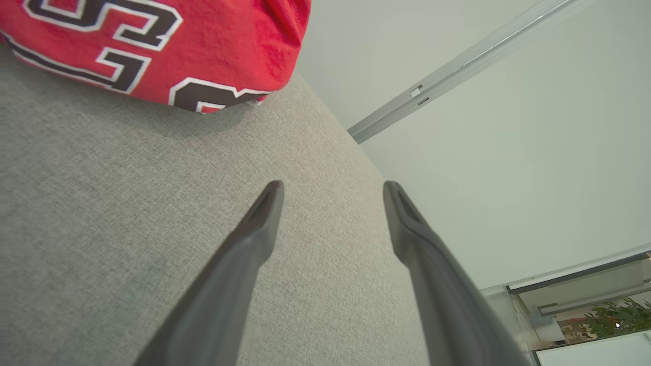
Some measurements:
Question: What's the camera depth reading for the spot at 473,251?
Options: 1008 mm | 1739 mm
Answer: 1008 mm

Question: Camera distance of the spot at 97,314?
Options: 181 mm | 110 mm
Answer: 110 mm

Question: Would you say the spot at 278,140 lies more than 500 mm from where the camera is?
Options: Yes | No
Answer: No

